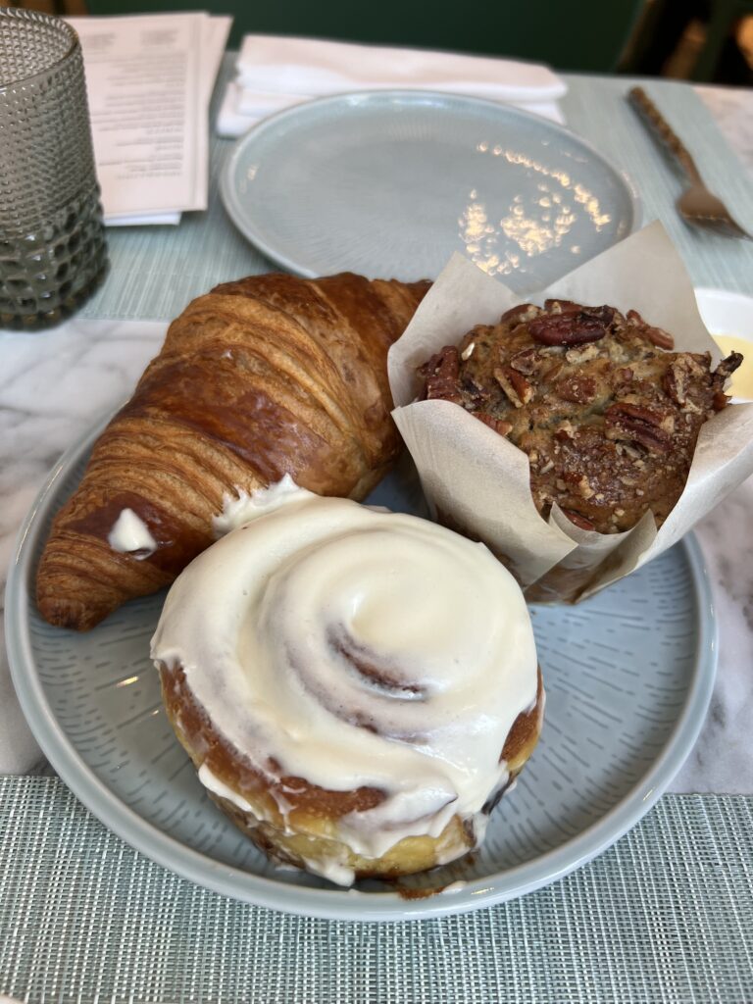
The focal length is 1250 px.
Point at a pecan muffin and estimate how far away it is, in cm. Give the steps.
Position in the image: (586, 406)
Edge pixels: (448, 345), (692, 451)
Size in the image = √((692 - 448)² + (451 - 345)²) = 266 px
Real size ≈ 8.5 cm
Distance = focal length × real size / size in the image = 1250 × 8.5 / 266 = 39.9 cm
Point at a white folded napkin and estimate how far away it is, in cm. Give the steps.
Position in the image: (373, 72)
Edge pixels: (237, 77), (566, 86)
Size in the image = √((566 - 237)² + (86 - 77)²) = 329 px
Real size ≈ 18.3 cm
Distance = focal length × real size / size in the image = 1250 × 18.3 / 329 = 69.5 cm
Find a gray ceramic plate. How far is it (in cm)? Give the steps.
Position in the image: (533, 828)
Edge pixels: (31, 723), (694, 733)
Size in the image = √((694 - 31)² + (733 - 723)²) = 663 px
Real size ≈ 20.1 cm
Distance = focal length × real size / size in the image = 1250 × 20.1 / 663 = 37.9 cm
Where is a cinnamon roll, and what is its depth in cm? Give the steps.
Position in the image: (350, 682)
Edge pixels: (218, 520), (479, 839)
Size in the image = √((479 - 218)² + (839 - 520)²) = 412 px
Real size ≈ 11.5 cm
Distance = focal length × real size / size in the image = 1250 × 11.5 / 412 = 34.9 cm
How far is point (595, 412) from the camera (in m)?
0.402
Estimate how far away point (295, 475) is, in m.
0.413
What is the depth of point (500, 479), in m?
0.389
